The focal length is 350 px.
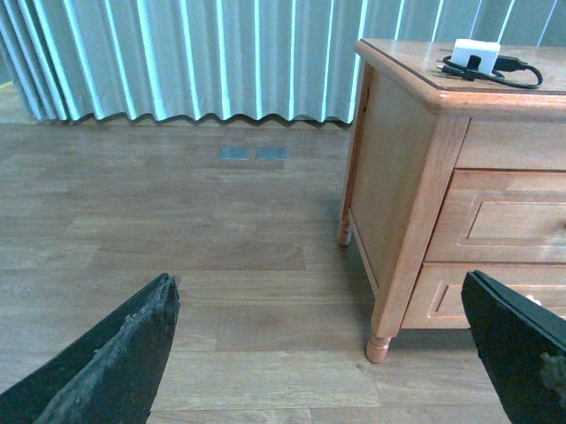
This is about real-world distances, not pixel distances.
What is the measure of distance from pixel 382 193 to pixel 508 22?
1.377 meters

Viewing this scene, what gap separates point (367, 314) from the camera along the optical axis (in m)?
0.767

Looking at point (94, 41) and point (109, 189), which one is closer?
point (109, 189)

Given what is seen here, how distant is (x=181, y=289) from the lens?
82.3cm

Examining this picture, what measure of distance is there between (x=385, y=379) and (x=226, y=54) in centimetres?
153.0

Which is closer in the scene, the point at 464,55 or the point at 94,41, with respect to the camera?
the point at 464,55

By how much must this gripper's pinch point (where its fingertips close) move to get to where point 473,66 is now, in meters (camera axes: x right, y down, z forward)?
(0.205, -0.188, 0.292)

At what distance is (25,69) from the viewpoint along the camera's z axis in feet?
5.323

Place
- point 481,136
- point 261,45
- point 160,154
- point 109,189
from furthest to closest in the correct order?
point 261,45
point 160,154
point 109,189
point 481,136

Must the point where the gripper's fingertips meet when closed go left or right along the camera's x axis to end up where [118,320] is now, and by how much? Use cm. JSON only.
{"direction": "left", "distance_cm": 4.6}

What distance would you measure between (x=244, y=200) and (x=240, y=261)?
32.4 centimetres

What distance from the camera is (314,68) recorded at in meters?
1.732

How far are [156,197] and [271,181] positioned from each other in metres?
0.406

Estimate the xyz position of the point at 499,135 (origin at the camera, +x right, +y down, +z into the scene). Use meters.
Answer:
(0.244, -0.092, 0.395)

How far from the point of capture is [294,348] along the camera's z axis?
690 mm

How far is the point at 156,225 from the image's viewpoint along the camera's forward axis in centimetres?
104.5

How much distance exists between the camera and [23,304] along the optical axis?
773mm

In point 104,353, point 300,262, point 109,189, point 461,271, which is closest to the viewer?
point 104,353

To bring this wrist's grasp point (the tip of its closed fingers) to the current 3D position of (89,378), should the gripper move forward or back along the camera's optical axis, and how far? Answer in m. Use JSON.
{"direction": "back", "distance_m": 0.040}

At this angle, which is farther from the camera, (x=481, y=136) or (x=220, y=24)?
(x=220, y=24)

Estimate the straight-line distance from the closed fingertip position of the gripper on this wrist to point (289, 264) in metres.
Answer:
0.813

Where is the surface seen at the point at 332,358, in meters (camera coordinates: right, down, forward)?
(0.095, 0.271, 0.673)

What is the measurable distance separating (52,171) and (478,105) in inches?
57.11

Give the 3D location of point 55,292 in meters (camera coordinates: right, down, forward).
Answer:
(-0.523, 0.175, 0.804)

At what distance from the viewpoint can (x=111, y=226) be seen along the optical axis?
3.396ft

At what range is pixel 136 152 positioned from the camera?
4.928 feet

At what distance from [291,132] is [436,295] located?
133.9 cm
